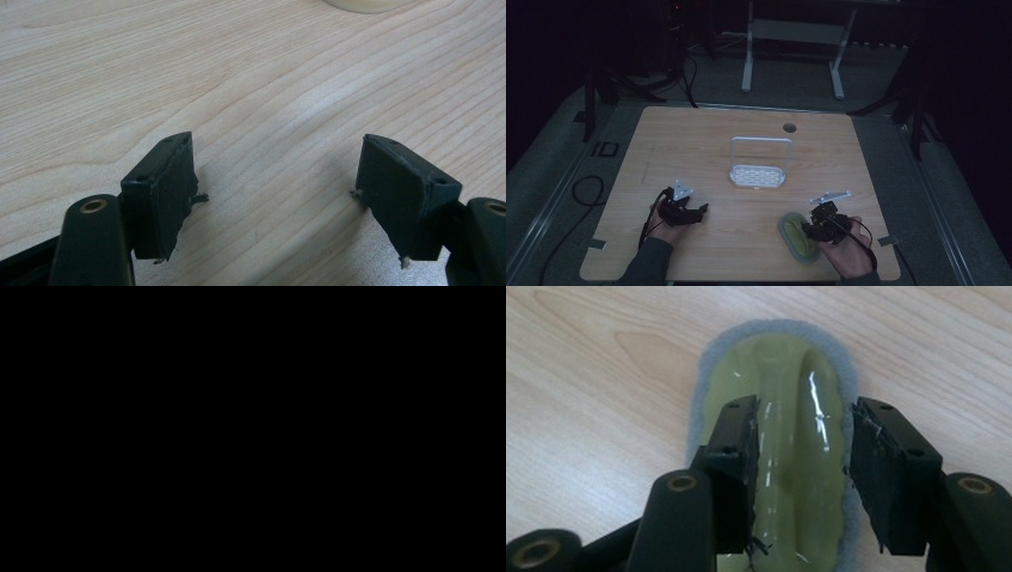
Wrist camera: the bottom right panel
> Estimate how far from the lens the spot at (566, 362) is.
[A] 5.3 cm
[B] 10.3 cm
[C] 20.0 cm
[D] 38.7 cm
C
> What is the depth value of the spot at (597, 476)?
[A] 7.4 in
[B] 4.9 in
A
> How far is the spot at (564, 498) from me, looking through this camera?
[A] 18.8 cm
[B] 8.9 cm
A
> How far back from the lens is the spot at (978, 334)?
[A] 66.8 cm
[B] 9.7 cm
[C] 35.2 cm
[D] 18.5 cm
D
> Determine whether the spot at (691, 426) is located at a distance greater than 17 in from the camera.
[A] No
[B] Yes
A
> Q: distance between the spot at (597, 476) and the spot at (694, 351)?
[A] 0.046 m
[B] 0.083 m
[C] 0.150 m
B
